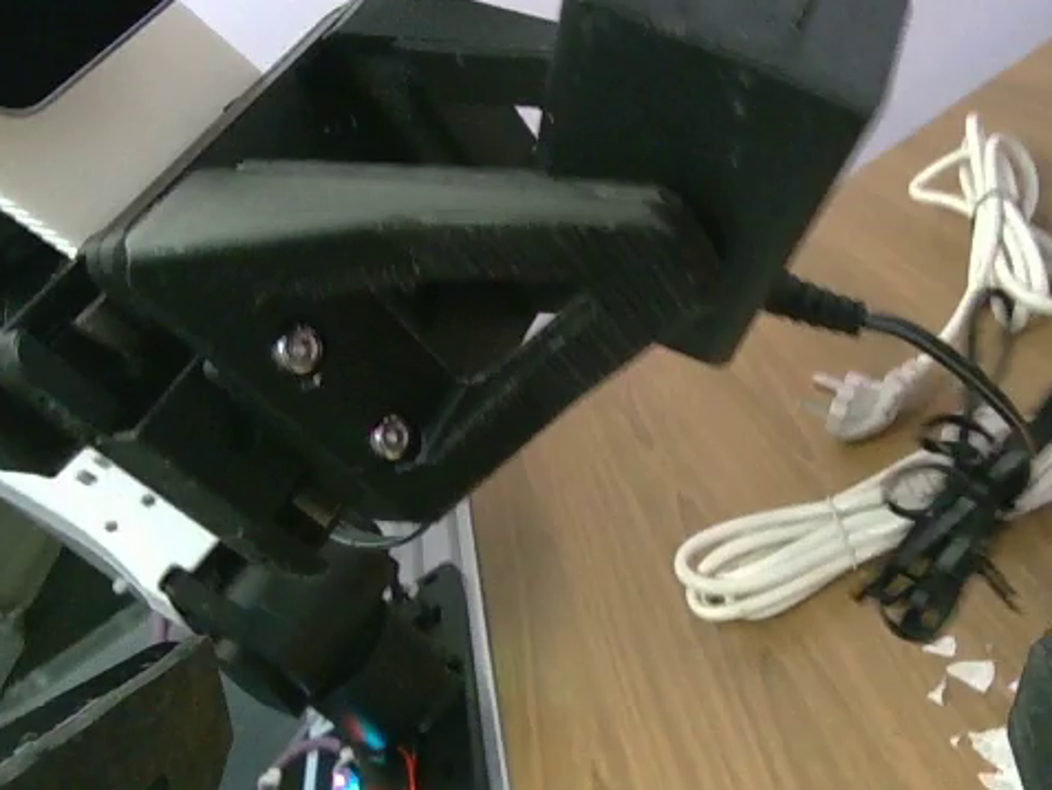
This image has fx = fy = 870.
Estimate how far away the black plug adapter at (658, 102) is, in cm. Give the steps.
Actual size: about 3.2 cm
Endpoints: (557, 52), (827, 187)
Size in the image = sqrt((827 - 557)^2 + (187 - 52)^2) = 302 px
Distance = focal length * actual size / size in the image = 870 * 3.2 / 302 = 9.2 cm
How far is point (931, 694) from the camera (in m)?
0.323
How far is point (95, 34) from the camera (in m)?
0.124
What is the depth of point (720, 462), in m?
0.487
